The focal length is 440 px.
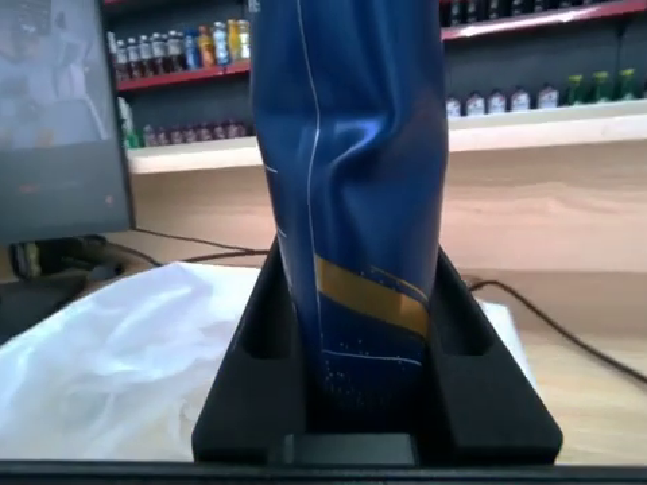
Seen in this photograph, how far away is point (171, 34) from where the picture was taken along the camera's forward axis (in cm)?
174.2

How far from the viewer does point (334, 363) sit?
0.07m

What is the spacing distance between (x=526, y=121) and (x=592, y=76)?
64.40 inches

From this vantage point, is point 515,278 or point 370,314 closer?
point 370,314

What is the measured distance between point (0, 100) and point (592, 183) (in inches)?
24.87

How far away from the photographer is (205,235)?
59.3cm

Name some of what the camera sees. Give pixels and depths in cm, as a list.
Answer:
- tube (355, 201): 6.3 cm
- bag (90, 364): 21.5 cm

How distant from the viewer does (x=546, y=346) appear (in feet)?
1.19

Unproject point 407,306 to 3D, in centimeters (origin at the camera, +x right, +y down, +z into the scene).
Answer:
(1.4, 1.1, 7.3)

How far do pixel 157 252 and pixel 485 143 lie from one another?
449mm

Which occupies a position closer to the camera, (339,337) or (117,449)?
(339,337)

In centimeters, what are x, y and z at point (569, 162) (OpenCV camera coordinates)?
(25.0, -8.2, 44.7)

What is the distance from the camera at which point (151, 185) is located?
57.9cm

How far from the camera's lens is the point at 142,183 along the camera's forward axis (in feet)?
1.92

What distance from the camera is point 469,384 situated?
71 millimetres

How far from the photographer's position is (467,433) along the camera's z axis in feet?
0.21

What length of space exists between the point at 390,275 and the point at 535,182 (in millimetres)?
452

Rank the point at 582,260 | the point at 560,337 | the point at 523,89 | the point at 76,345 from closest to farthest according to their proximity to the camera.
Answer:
1. the point at 76,345
2. the point at 560,337
3. the point at 582,260
4. the point at 523,89
